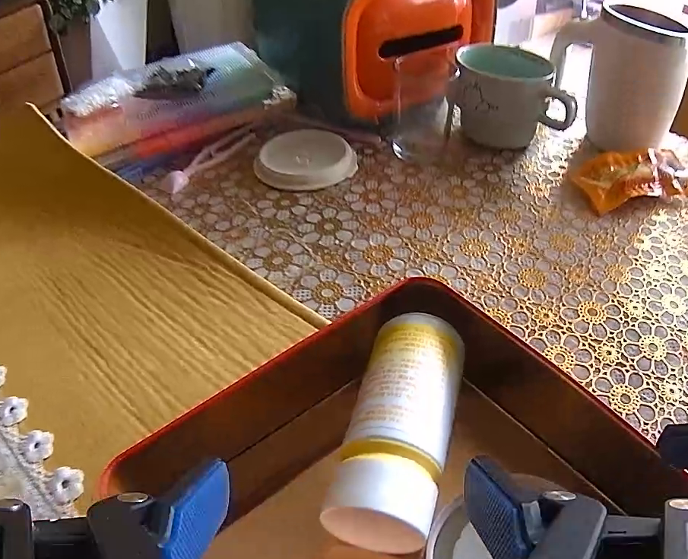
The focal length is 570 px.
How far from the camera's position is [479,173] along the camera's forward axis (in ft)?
1.49

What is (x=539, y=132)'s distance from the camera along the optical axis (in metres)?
0.51

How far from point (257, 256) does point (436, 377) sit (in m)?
0.19

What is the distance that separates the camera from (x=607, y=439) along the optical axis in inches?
8.58

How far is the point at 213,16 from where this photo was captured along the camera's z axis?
1.52m

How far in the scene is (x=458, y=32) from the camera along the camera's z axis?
1.596ft

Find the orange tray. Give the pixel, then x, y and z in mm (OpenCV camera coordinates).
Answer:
(544,373), at (88, 40, 235)

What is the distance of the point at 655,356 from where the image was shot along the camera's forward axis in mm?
312

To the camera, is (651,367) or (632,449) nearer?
(632,449)

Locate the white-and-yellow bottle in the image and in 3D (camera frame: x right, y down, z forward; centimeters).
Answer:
(404, 427), at (2.4, 5.9, 22.1)

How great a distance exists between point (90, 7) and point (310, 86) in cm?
116.2

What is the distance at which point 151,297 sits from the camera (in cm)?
35.7

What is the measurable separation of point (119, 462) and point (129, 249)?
22.6 centimetres

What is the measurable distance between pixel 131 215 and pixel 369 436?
276 millimetres

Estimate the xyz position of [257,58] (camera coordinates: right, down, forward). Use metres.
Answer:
(-0.084, -0.216, 0.522)

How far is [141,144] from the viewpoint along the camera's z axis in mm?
453

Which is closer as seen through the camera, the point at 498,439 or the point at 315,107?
the point at 498,439

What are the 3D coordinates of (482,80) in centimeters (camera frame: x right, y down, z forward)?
(11.1, -16.3, 43.4)

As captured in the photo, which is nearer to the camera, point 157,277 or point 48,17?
point 157,277
